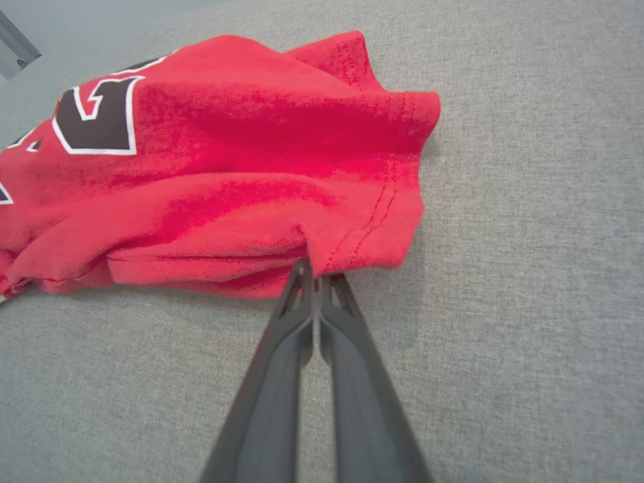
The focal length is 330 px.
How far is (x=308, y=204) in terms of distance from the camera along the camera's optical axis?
0.16m

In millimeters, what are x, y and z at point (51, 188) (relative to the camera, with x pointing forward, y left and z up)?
(171, 148, 29)

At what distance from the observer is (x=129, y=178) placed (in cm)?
16.5

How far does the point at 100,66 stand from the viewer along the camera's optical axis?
1.138ft

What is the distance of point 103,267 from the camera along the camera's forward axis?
0.17m

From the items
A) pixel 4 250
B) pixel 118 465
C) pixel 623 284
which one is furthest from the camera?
pixel 4 250

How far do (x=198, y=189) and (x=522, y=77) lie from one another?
0.19 m

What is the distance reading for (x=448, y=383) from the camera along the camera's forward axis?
0.448 feet

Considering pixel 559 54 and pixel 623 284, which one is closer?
pixel 623 284

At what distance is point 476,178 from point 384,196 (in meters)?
0.05

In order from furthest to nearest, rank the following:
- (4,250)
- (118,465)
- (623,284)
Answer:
(4,250) → (118,465) → (623,284)

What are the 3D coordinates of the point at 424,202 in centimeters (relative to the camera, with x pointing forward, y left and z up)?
(17.0, -5.2, 1.9)

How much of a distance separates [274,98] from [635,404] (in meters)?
0.19

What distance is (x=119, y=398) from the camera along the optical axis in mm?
170

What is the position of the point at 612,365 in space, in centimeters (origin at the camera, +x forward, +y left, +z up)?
(12.6, -10.9, -4.7)

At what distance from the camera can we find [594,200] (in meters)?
0.15

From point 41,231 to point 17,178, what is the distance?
0.03 m

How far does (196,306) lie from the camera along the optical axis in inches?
6.94

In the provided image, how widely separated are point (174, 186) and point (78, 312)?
11.5cm

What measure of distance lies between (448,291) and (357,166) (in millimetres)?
77

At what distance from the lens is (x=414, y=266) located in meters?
0.16

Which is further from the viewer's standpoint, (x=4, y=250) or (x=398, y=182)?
(x=4, y=250)

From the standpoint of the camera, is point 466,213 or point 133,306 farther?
point 133,306
